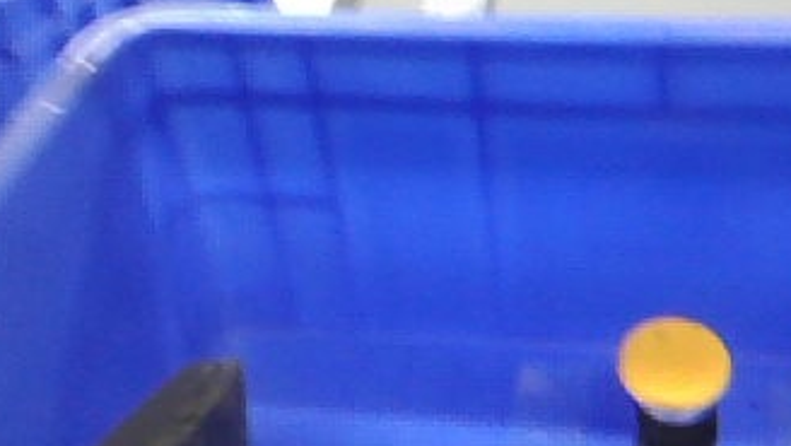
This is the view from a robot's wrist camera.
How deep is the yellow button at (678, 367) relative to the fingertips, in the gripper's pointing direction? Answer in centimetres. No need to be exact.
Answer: About 25cm, forward only.
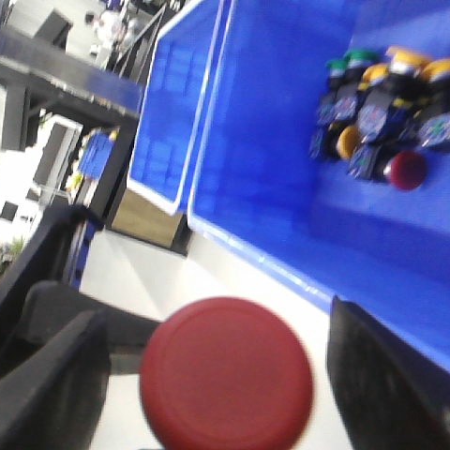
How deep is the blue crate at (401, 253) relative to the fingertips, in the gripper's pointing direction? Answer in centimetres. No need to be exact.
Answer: About 30cm, forward only.
